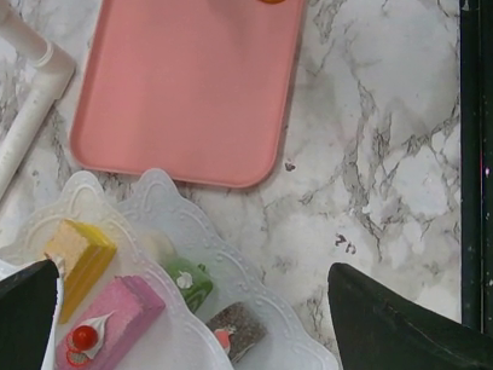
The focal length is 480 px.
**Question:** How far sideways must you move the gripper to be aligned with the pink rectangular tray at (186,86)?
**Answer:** Left 1.9cm.

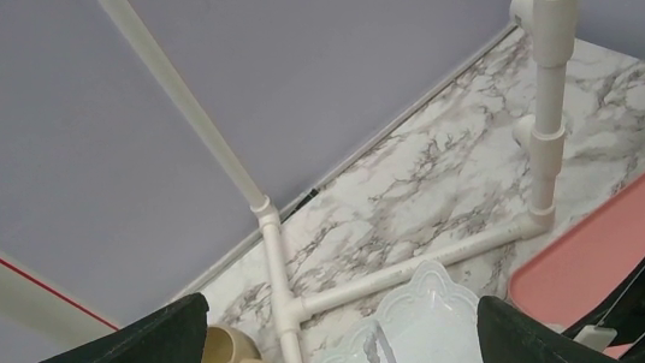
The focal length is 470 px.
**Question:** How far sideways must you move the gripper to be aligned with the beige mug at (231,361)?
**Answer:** Left 14.5cm.

